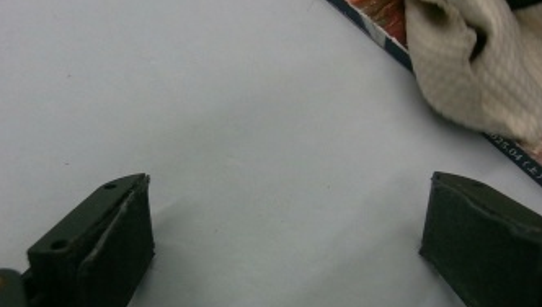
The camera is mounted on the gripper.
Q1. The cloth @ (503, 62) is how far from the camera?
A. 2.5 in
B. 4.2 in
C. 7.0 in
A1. B. 4.2 in

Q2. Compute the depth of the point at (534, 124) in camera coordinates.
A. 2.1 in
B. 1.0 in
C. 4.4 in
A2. C. 4.4 in

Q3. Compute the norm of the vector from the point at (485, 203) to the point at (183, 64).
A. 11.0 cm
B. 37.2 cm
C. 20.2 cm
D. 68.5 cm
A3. A. 11.0 cm

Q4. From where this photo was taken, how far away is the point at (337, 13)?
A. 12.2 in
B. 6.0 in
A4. B. 6.0 in

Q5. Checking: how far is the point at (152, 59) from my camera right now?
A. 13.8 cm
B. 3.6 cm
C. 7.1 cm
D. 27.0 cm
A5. A. 13.8 cm

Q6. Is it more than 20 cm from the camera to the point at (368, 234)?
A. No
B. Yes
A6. A. No

